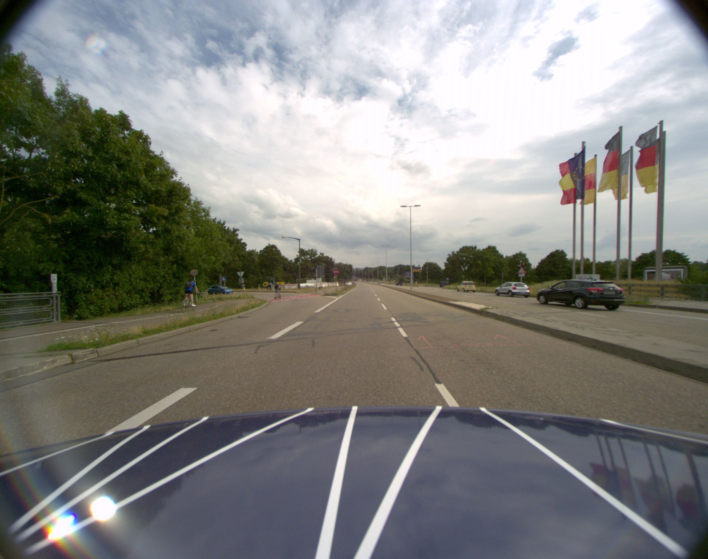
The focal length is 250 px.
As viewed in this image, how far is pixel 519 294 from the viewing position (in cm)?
2295

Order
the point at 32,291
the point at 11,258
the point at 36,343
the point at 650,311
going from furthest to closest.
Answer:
the point at 650,311
the point at 32,291
the point at 11,258
the point at 36,343

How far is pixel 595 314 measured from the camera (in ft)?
33.3

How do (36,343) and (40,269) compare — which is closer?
(36,343)

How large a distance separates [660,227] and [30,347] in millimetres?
53028

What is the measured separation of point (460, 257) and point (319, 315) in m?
67.8

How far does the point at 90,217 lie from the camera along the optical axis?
8457 millimetres

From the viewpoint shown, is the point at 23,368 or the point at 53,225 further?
the point at 53,225

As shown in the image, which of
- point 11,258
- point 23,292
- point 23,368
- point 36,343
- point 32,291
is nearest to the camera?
point 23,368

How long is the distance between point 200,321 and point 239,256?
1921 inches

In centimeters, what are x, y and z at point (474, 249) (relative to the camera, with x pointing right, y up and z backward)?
(3418, 953, -7151)

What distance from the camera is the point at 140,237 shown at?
31.0 ft

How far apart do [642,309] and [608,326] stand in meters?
6.86

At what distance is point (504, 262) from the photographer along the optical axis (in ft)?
251

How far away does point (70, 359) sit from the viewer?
5.12 metres

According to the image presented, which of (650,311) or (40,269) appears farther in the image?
(650,311)

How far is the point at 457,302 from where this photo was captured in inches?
524

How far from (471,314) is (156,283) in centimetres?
1682

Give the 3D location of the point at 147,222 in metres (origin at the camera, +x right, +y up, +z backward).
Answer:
(-9.66, 2.80, -11.57)

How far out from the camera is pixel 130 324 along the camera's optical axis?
30.9 ft

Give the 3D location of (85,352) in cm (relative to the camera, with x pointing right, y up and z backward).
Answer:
(-588, -154, -542)

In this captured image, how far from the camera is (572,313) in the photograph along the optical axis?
33.8ft

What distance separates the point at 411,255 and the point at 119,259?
2525 cm
